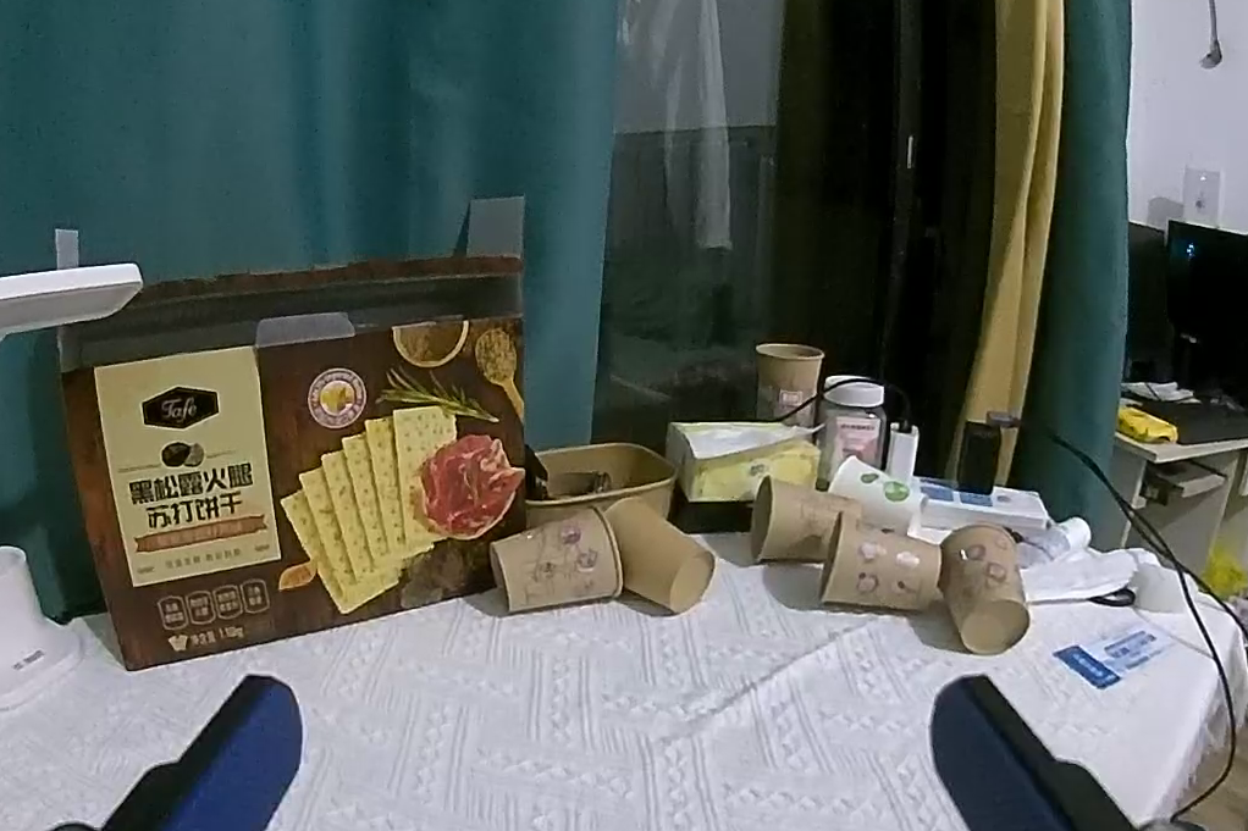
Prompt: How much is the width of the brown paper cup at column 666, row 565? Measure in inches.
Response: About 2.3 in, judging by the image.

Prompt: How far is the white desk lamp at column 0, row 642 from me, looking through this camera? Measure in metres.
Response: Estimated at 0.394 m.

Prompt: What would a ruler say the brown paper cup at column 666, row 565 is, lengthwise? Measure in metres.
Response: Estimated 0.085 m.

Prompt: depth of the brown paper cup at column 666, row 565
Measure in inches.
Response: Estimated at 21.9 in.

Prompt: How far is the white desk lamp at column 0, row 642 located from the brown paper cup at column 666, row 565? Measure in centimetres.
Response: Approximately 50.6 cm.

